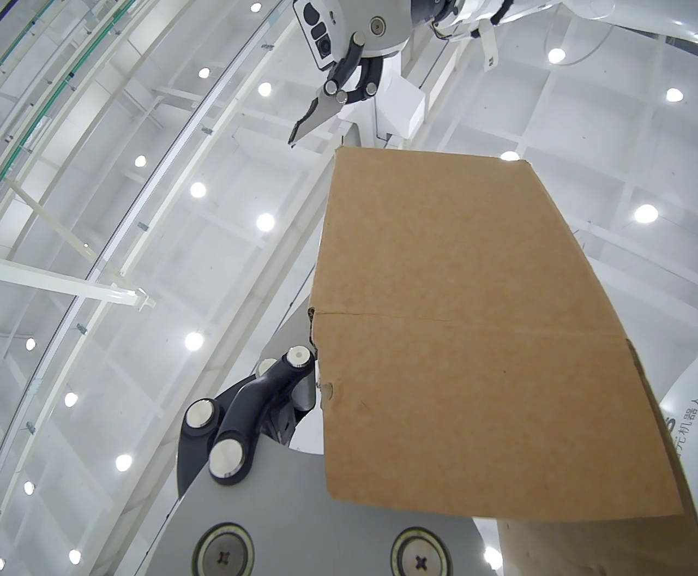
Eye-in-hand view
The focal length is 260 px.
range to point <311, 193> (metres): 3.29
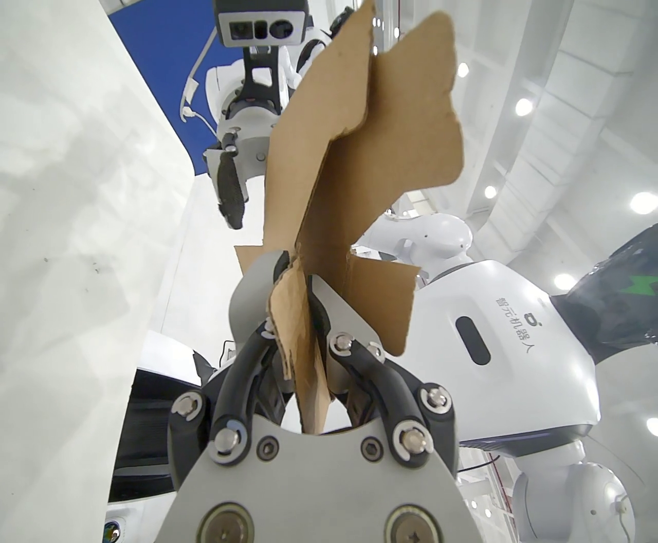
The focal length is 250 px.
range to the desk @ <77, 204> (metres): 0.26
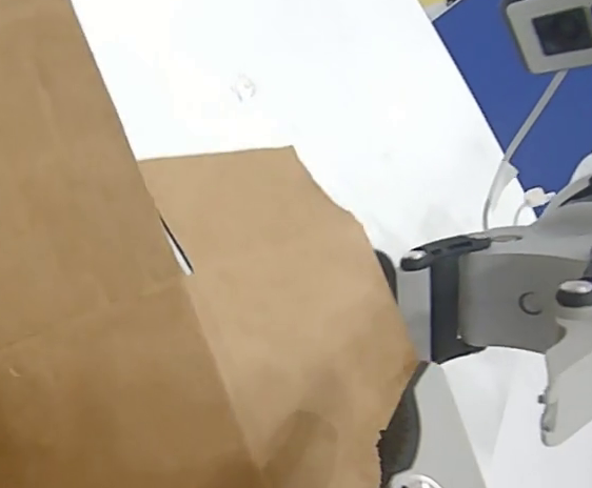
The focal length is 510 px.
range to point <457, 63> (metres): 1.19
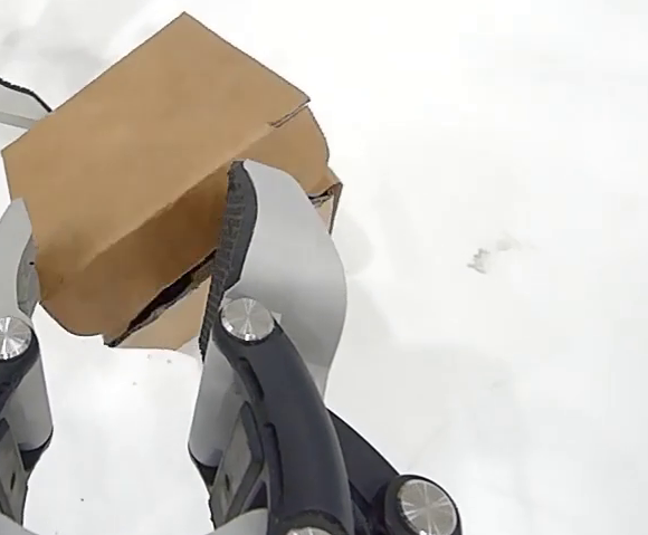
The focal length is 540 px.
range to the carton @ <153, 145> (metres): 0.13
